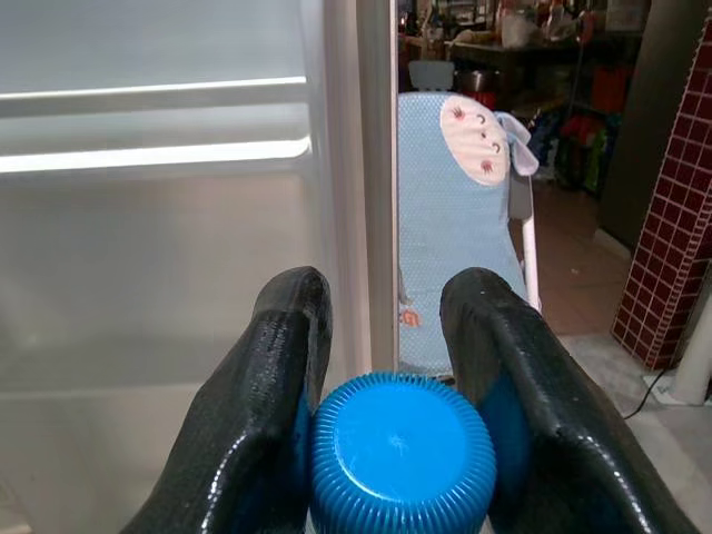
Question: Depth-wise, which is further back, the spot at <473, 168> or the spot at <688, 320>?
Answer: spot at <688, 320>

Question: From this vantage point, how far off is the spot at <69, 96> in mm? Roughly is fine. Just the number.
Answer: 348

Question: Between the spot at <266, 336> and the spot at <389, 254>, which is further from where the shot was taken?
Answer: spot at <389, 254>

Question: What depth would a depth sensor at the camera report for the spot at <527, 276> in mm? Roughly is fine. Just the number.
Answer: 854

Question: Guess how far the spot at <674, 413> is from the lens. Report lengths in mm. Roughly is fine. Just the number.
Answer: 1114

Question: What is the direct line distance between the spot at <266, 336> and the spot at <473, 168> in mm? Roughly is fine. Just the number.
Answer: 776

